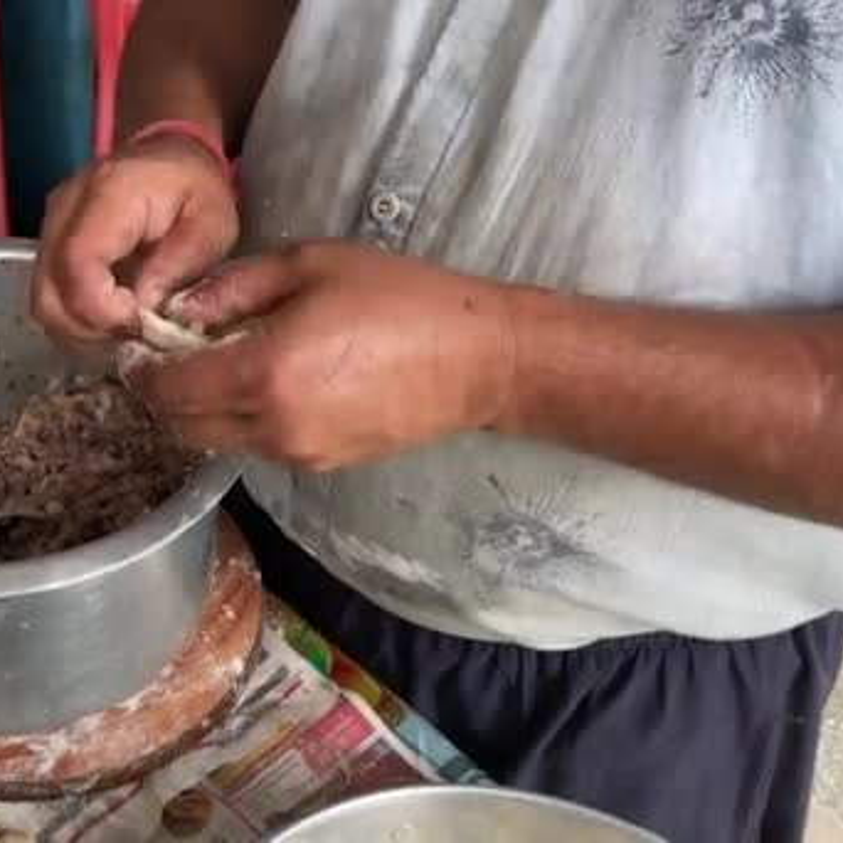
<question>How far is the red thread bracelet at <188, 136> from me, looking through this camera?
A) 192.6 cm B) 126.3 cm</question>
<answer>B) 126.3 cm</answer>
<question>distance camera point <610, 407>
A) 203.7 cm B) 391.8 cm C) 105.9 cm D) 55.0 cm</question>
<answer>C) 105.9 cm</answer>
<question>Could you estimate how far point <550, 250> is from the camera?
A) 60.2 cm B) 113.2 cm</question>
<answer>B) 113.2 cm</answer>
<question>Depth reading at point <80, 279>?
A) 78.2 cm B) 53.4 cm C) 167.8 cm D) 114.6 cm</question>
<answer>D) 114.6 cm</answer>
<question>I need the actual distance from the red thread bracelet at <188, 136> to point <550, 250>, not the on-screen one.
A) 12.1 cm B) 43.8 cm C) 23.0 cm</question>
<answer>C) 23.0 cm</answer>
<question>Point <597, 242> — depth?
A) 111.7 cm B) 625.4 cm C) 352.2 cm D) 198.4 cm</question>
<answer>A) 111.7 cm</answer>
<question>Could you work out the distance between point <80, 279> and point <597, 242>?
A) 81.9 cm B) 45.8 cm C) 25.6 cm D) 14.3 cm</question>
<answer>C) 25.6 cm</answer>
